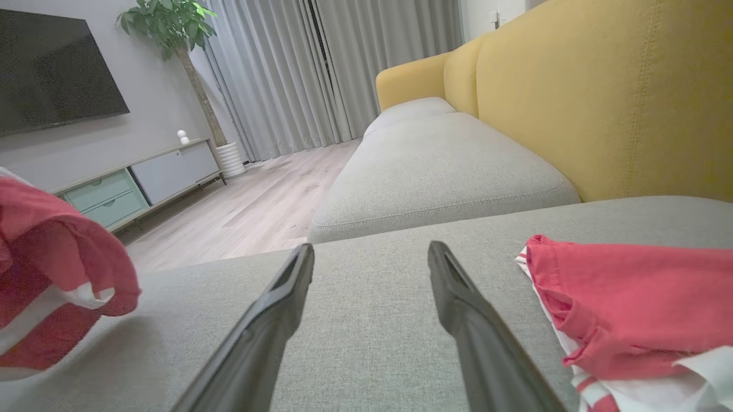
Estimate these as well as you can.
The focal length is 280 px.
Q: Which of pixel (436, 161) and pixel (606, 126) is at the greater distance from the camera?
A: Pixel (436, 161).
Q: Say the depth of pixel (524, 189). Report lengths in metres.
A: 0.518 meters.
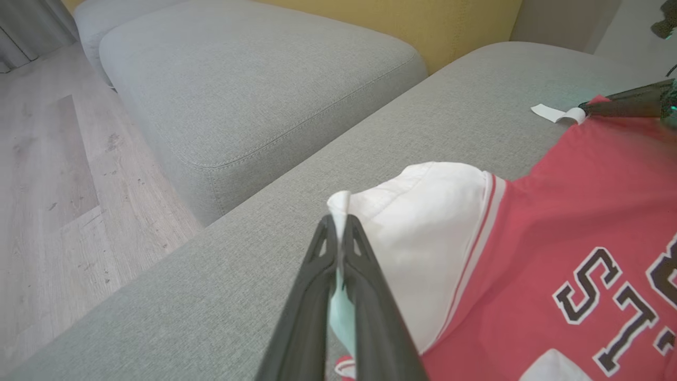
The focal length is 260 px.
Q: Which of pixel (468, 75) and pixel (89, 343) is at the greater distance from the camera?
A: Pixel (468, 75).
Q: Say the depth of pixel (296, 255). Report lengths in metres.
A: 0.219 meters.
